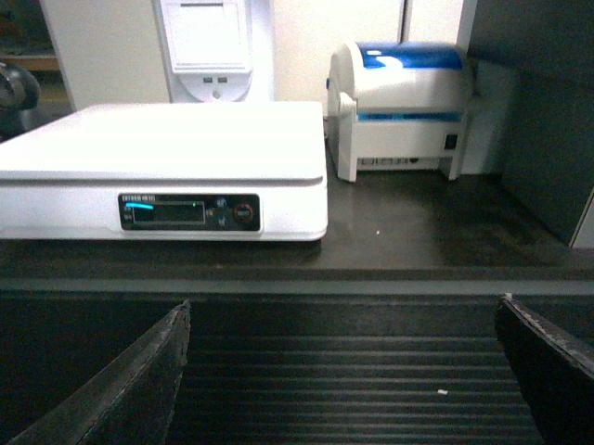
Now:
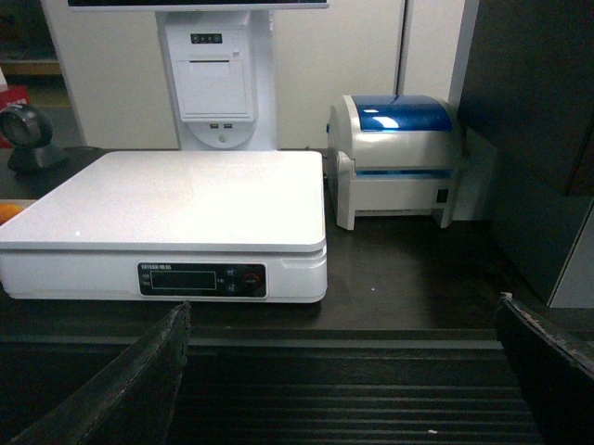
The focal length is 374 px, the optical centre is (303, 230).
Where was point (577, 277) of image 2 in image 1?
out of view
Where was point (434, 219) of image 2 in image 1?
[442, 172]
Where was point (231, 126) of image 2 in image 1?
[226, 80]
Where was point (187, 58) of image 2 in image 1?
[177, 2]
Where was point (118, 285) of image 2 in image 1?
[96, 219]
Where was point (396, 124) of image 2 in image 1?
[401, 63]
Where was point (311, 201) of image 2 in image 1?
[310, 138]
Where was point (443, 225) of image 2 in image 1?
[451, 177]
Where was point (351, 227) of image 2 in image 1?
[353, 178]
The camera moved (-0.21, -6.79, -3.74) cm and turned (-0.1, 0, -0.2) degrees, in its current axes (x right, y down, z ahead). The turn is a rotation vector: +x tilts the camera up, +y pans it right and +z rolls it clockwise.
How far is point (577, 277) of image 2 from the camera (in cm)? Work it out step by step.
Match in image 1: out of view, so can't triangulate
Estimated depth ≈ 38.7 cm
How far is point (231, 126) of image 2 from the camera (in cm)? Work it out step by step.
Match in image 1: (226, 80)
Lens distortion: small
Corrected for the turn = (226, 80) rotated by (0.1, 0, 0.2) degrees = (226, 79)
Parallax in y = 79 - 126 = -47 px
Pixels from centre = 79 - 230 = -151 px
Depth = (focal length · move down - pixels from centre · move ahead) / parallax = (374 · (-6.79) - (-151) · (-3.74)) / (-47) = (-2539.46 - 564.74) / (-47) = -3104.2 / (-47) = 66.0 cm
